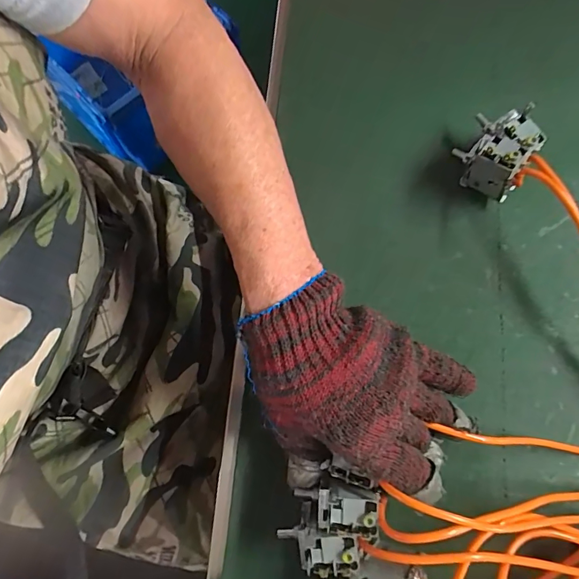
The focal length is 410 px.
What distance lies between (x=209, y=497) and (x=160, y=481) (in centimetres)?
5.4

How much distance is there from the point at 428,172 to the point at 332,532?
1.006ft

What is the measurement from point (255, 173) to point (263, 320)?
0.093m

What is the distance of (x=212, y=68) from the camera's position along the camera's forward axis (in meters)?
0.261

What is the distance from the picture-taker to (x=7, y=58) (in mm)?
206

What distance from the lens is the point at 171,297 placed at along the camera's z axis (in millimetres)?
389

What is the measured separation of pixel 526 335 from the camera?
13.55 inches

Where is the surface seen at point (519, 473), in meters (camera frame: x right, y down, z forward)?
(0.175, 0.140, 0.319)

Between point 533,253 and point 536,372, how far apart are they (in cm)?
10.3

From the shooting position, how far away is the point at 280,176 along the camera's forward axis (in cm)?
27.6

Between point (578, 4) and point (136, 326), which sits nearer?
point (136, 326)

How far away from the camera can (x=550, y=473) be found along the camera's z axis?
31.6cm

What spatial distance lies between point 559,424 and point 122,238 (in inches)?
15.11

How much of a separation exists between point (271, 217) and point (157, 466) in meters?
0.259

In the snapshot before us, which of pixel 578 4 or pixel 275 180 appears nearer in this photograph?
pixel 275 180

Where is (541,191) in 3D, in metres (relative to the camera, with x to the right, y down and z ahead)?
(0.222, -0.086, 0.375)

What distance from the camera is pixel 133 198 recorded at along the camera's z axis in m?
0.417

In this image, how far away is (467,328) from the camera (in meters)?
0.346

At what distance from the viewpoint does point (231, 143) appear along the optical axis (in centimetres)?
26.2

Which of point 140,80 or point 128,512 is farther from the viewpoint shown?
point 128,512

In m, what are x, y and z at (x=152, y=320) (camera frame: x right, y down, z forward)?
(-0.130, 0.029, 0.385)

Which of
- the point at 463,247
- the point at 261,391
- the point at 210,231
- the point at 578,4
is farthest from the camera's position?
the point at 578,4

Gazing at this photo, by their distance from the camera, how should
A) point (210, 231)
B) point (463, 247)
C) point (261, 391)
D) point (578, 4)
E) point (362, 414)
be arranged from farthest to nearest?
point (578, 4) > point (210, 231) > point (463, 247) > point (261, 391) > point (362, 414)
